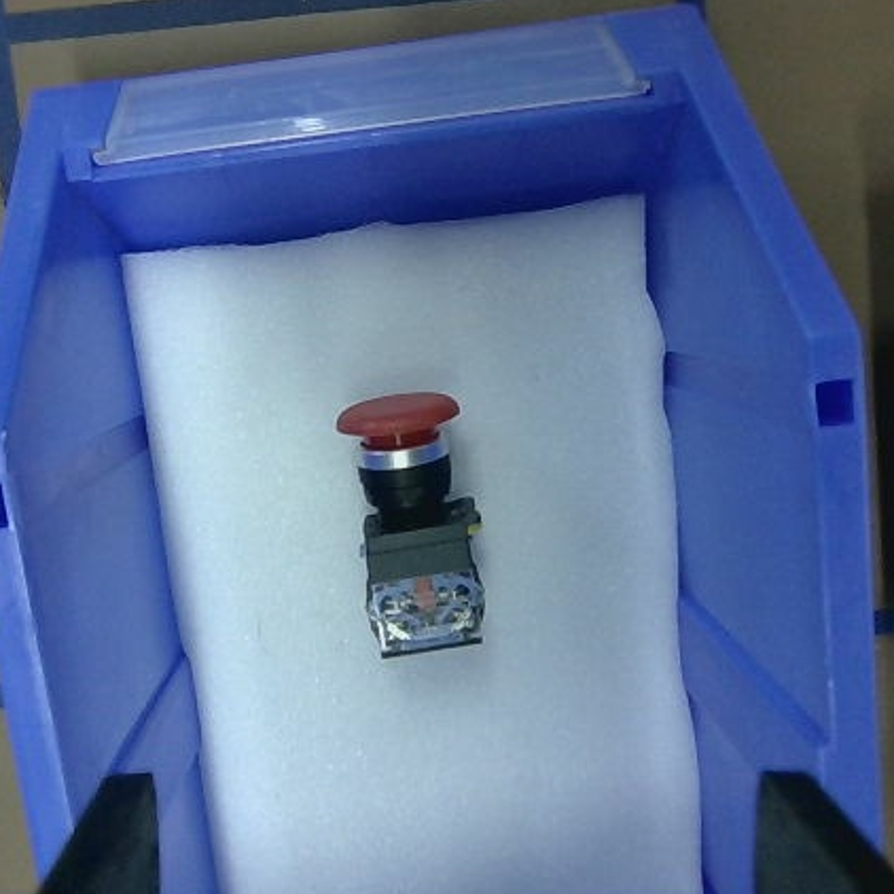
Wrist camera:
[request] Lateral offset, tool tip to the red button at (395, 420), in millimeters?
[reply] Probably 12mm to the left.
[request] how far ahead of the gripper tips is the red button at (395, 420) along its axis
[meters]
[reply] Close to 0.137m.
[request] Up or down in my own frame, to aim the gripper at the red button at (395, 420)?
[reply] Go up.
